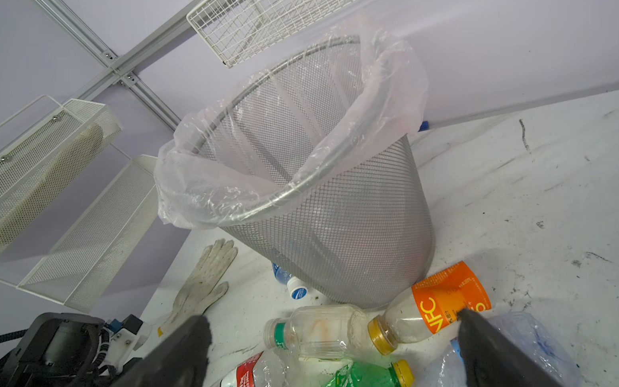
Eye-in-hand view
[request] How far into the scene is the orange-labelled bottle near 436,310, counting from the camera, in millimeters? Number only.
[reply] 304
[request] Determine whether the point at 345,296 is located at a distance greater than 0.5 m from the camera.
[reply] No.
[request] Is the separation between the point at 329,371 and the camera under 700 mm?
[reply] Yes.
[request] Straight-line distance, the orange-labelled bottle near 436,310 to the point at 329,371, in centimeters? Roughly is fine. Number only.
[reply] 18
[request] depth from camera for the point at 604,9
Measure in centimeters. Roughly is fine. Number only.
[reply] 33
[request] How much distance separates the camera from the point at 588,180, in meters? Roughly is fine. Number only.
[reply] 0.33
